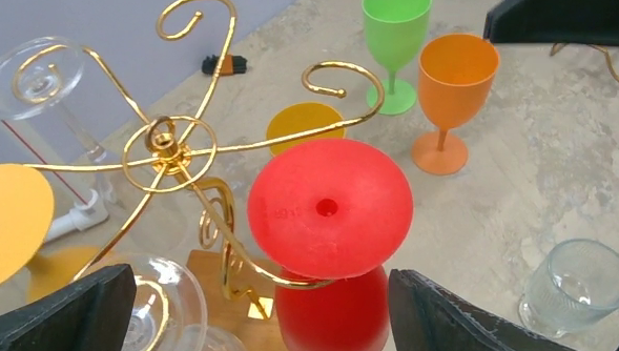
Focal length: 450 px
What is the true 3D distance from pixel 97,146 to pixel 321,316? about 21.1 cm
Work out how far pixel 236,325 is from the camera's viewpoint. about 49.9 cm
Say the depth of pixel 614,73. about 67.4 cm
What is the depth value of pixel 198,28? about 74.4 cm
